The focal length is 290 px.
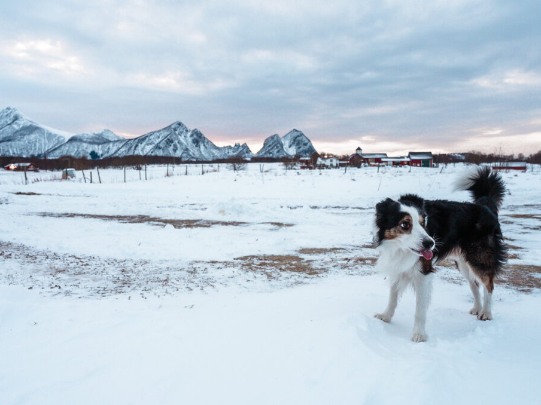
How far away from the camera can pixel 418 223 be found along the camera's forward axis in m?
3.28

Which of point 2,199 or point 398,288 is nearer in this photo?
point 398,288

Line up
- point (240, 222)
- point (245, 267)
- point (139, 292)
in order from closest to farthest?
point (139, 292), point (245, 267), point (240, 222)

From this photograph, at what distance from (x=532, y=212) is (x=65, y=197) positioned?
23.8 meters

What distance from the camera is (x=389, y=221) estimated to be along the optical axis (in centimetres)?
345

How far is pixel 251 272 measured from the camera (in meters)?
5.67

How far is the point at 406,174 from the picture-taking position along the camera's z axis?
31.8 meters

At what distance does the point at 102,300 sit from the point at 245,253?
3.23 m

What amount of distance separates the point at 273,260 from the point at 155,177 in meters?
31.0

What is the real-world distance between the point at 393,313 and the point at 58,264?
6259 mm

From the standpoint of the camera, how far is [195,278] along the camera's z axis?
5336mm

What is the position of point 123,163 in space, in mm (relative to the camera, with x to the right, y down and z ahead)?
(-32914, -8798, 67129)

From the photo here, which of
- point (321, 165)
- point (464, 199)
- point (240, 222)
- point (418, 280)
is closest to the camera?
point (418, 280)

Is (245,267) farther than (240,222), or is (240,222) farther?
(240,222)

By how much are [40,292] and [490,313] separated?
635 cm

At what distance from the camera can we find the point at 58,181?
100 feet

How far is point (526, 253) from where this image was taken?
6.57m

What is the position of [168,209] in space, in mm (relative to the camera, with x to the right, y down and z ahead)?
(-4519, 332, 13212)

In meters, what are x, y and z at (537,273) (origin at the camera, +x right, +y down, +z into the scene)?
(5.01, 1.33, 5.36)

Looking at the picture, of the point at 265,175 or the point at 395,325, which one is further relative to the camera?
the point at 265,175

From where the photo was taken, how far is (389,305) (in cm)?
365

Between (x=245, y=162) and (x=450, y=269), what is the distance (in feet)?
225

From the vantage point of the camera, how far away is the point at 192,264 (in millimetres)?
6135
